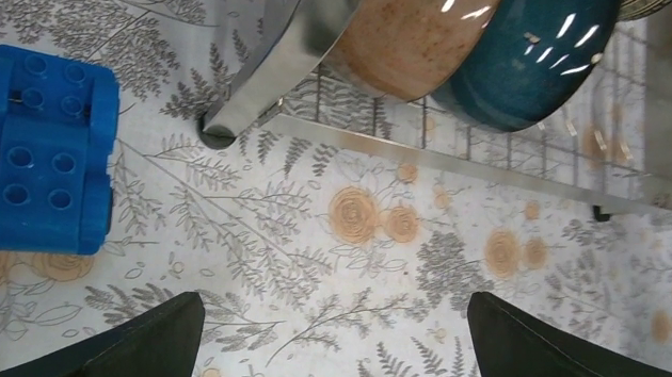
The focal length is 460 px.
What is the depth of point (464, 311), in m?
0.364
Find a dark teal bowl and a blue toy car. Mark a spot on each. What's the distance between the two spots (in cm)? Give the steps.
Dark teal bowl: at (523, 71), depth: about 22.5 cm
Blue toy car: at (38, 196), depth: about 19.7 cm
Offset in the image plane: about 23.0 cm
Depth offset = 22.5 - 19.7 = 2.8 cm
Distance = sqrt(offset in the image plane^2 + depth offset^2) = sqrt(23.0^2 + 2.8^2) = 23.2 cm
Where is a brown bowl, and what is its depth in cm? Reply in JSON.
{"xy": [413, 32], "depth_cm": 18.6}
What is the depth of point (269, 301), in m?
0.286
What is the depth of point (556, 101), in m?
0.236
